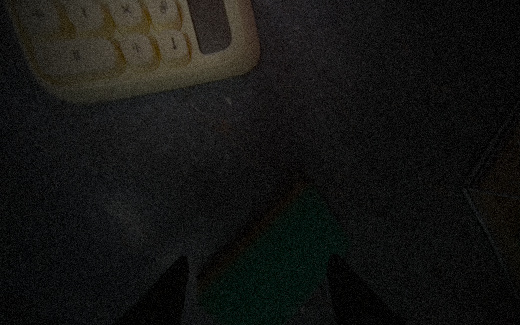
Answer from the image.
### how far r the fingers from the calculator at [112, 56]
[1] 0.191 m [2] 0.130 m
2

